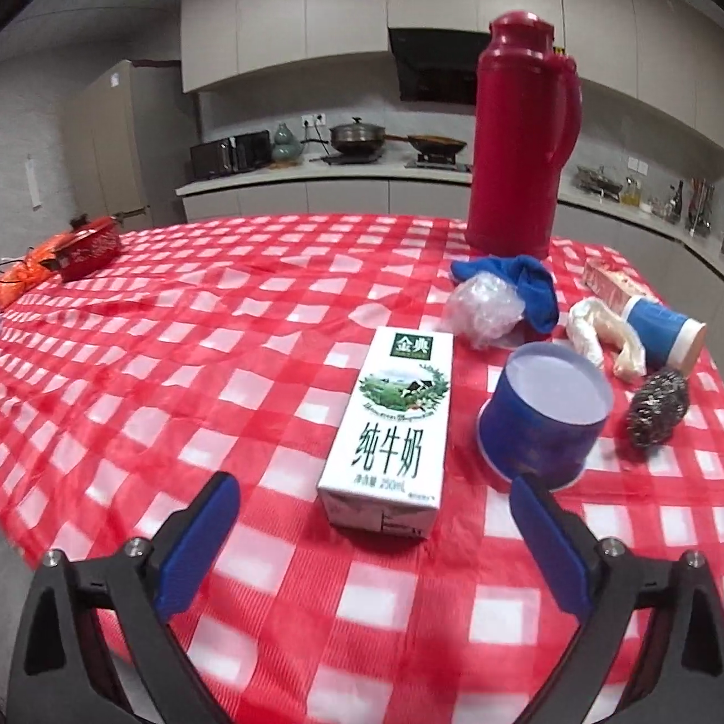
Seen from the wrist camera, is moving the white milk carton located at <390, 424> toward the upturned blue paper cup a move to the right or to the left? Answer: Right.
width of the white milk carton located at <390, 424> less than 4 cm? Answer: No.
